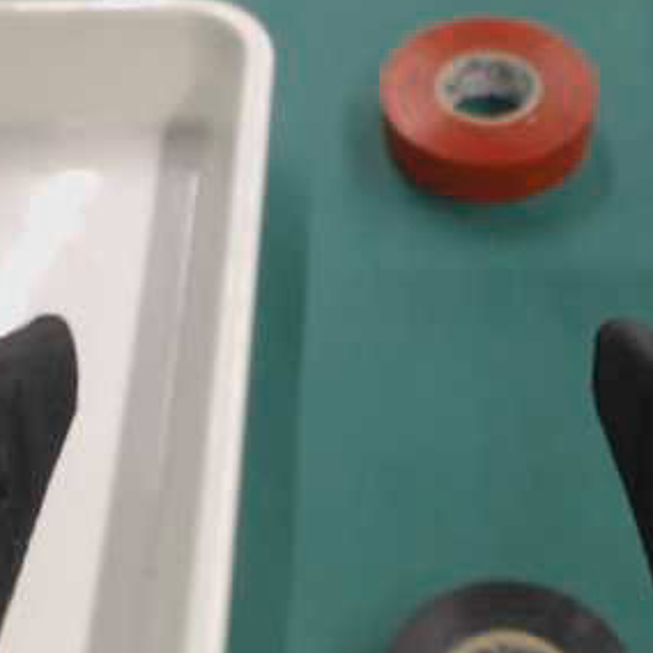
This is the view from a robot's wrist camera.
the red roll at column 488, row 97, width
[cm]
7.2 cm

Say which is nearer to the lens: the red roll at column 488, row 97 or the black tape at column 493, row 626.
The black tape

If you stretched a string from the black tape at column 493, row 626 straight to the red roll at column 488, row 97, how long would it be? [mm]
219 mm

